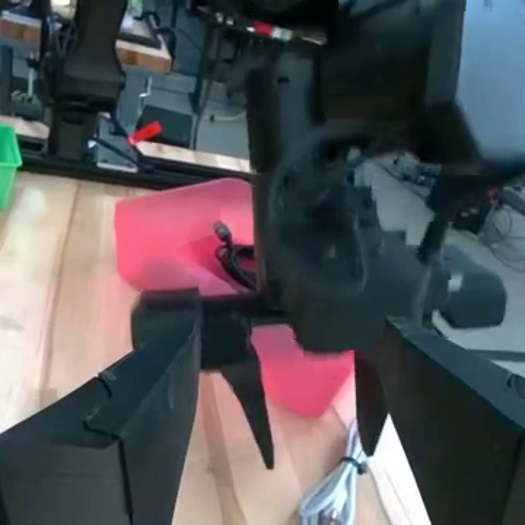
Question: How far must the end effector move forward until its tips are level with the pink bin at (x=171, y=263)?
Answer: Still 26.9cm.

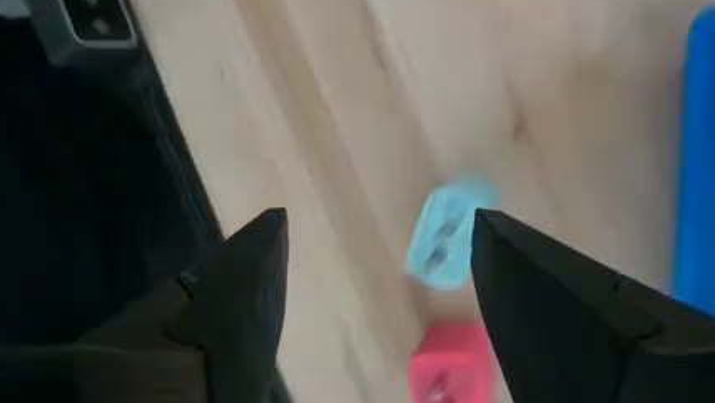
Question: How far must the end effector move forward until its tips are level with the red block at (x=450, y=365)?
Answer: Still 10.4cm.

